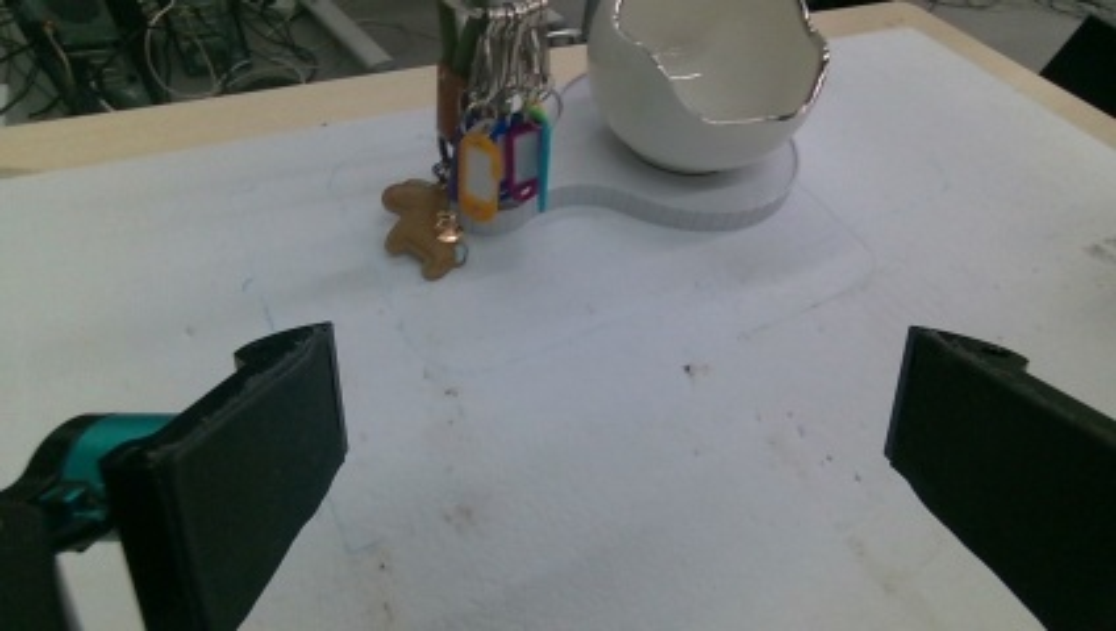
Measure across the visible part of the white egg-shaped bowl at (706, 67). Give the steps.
Physical size ~ 12.8 cm
Edge pixels: (593, 86), (822, 86)
Size in pixels = 822 - 593 = 229 px
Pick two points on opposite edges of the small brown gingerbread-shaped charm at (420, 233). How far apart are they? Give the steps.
Physical size ~ 5.7 cm
Edge pixels: (403, 181), (436, 279)
Size in pixels = sqrt((436 - 403)**2 + (279 - 181)**2) = 103 px
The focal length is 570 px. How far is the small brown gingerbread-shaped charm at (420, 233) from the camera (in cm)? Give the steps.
Depth = focal length * physical size / size in pixels = 570 * 5.7 / 103 = 31.5 cm
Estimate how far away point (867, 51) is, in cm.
53.7
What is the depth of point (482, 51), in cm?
24.0
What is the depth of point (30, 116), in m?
1.186
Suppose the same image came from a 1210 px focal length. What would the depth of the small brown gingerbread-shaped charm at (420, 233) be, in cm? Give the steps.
Depth = focal length * physical size / size in pixels = 1210 * 5.7 / 103 = 67.0 cm
